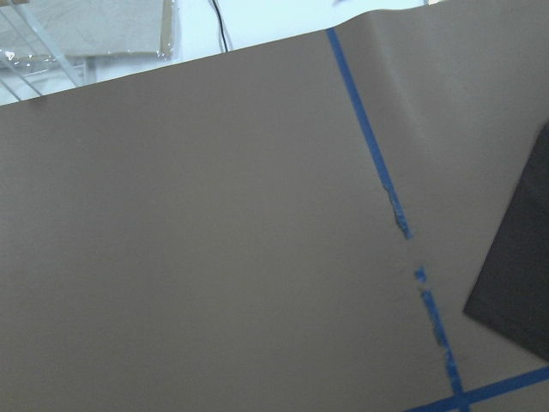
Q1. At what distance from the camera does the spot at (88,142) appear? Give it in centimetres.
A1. Estimated at 42.5 cm.

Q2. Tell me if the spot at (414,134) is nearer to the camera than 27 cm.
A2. No.

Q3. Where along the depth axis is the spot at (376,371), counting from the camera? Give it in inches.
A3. Close to 13.9 in.

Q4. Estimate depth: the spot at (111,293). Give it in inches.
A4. It's roughly 14.9 in from the lens.

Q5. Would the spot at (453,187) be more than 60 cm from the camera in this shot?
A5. No.

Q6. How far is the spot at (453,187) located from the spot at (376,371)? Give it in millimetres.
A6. Roughly 195 mm.

